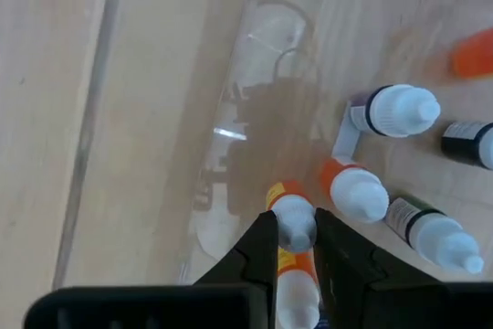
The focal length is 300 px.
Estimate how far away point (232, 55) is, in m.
0.124
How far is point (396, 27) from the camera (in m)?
0.121
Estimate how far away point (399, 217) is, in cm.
12.7
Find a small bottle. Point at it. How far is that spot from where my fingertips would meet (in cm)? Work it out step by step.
Where the fingertips would meet: at (291, 219), depth ≈ 11.0 cm
Small bottle: at (431, 232), depth ≈ 10.7 cm
Forward = object depth - fingertip depth = 10.7 - 11.0 = -0.3 cm
Right of the fingertips ≈ 5.1 cm
Down from the fingertips ≈ 0.5 cm
Straight-line distance = sqrt(forward^2 + right^2 + down^2) = sqrt((-0.3)^2 + 5.1^2 + 0.5^2) = 5.1 cm
